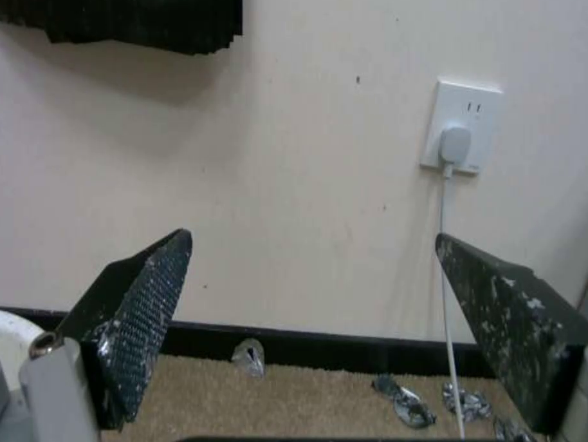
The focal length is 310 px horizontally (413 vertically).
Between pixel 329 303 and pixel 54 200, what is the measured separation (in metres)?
0.44

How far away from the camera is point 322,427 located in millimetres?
486

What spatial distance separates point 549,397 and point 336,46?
1.187ft

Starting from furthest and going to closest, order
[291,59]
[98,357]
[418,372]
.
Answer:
[418,372] → [291,59] → [98,357]

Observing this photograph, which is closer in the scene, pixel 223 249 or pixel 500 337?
pixel 500 337

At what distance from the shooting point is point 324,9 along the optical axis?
14.46 inches

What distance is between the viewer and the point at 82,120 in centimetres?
42.0

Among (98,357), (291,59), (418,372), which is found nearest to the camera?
(98,357)

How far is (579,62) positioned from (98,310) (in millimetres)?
534

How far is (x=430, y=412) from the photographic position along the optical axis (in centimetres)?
51.1

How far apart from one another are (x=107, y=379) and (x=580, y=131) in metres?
0.56

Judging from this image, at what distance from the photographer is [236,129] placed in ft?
1.38

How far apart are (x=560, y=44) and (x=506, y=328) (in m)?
0.43

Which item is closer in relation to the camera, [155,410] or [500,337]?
[500,337]

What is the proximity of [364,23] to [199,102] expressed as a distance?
220mm

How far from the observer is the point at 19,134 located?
1.396ft

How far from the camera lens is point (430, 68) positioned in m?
0.39

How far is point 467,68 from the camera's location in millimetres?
390

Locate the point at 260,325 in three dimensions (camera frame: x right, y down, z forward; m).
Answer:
(-0.060, 0.138, 0.548)

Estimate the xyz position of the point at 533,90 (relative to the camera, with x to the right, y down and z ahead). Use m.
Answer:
(0.307, -0.125, 0.399)

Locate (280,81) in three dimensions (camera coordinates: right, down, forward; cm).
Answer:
(-1.8, -13.3, 39.8)

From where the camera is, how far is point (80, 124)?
0.42 m

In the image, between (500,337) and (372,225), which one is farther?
(372,225)
